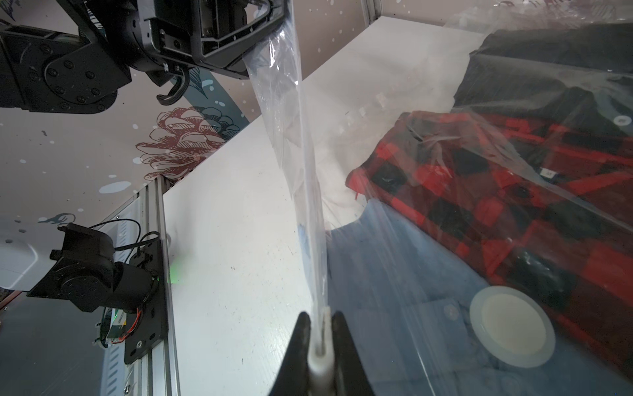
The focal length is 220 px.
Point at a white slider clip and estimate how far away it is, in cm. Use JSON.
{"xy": [320, 360], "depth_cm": 6.9}
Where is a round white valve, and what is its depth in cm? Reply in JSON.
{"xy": [510, 322], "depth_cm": 18.2}
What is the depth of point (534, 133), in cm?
26.0
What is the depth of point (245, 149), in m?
0.508
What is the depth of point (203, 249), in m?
0.399
